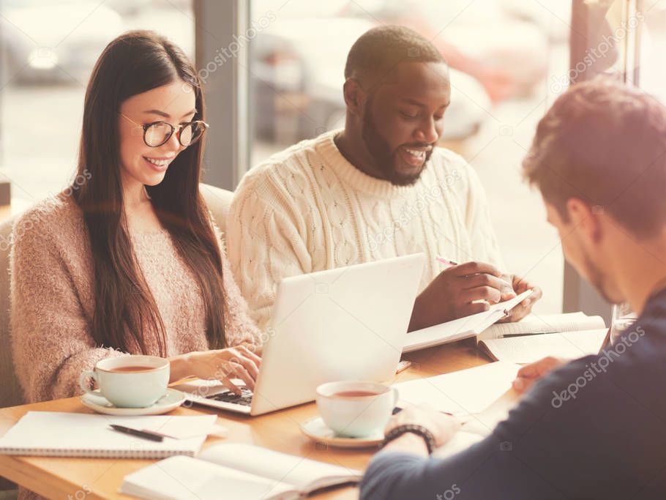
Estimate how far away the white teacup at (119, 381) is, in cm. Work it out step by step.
Opposite edges: (79, 379), (168, 382)
True size across the line of sight ≈ 11.9 cm
Apparent size = √((168 − 79)² + (382 − 379)²) = 89 px
Focal length ≈ 1660 px
Depth = focal length × true size / apparent size = 1660 × 11.9 / 89 = 222.0 cm
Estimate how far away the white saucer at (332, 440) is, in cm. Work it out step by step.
Opposite edges: (300, 427), (379, 443)
True size across the line of sight ≈ 10.3 cm
Apparent size = √((379 − 300)² + (443 − 427)²) = 81 px
Depth = focal length × true size / apparent size = 1660 × 10.3 / 81 = 211.1 cm
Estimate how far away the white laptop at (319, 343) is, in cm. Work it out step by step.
Opposite edges: (183, 386), (407, 328)
True size across the line of sight ≈ 31.3 cm
Apparent size = √((407 − 183)² + (386 − 328)²) = 231 px
Depth = focal length × true size / apparent size = 1660 × 31.3 / 231 = 224.9 cm
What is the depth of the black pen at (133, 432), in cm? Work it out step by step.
Opposite edges: (109, 427), (164, 439)
True size across the line of sight ≈ 7.1 cm
Apparent size = √((164 − 109)² + (439 − 427)²) = 56 px
Depth = focal length × true size / apparent size = 1660 × 7.1 / 56 = 210.5 cm
